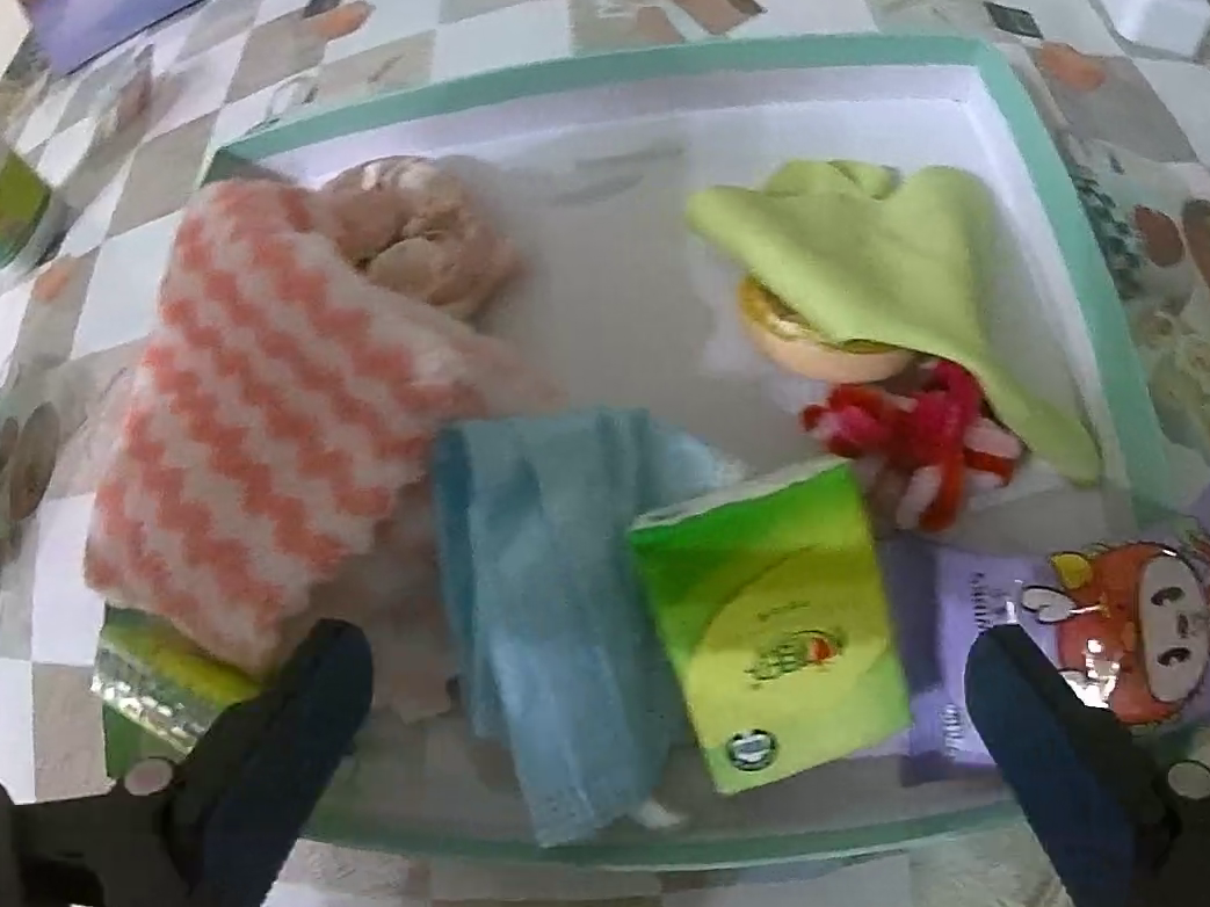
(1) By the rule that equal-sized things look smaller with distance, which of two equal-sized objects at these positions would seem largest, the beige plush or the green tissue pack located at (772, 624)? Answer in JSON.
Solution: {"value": "the green tissue pack"}
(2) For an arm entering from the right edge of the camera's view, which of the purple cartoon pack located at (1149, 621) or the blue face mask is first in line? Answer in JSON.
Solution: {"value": "the purple cartoon pack"}
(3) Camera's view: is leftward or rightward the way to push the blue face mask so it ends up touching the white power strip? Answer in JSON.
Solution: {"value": "rightward"}
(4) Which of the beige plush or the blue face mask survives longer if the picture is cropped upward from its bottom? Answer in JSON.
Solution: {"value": "the beige plush"}
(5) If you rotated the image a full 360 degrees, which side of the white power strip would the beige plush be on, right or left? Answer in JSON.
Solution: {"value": "left"}
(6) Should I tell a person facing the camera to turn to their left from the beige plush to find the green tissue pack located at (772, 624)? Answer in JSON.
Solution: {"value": "yes"}
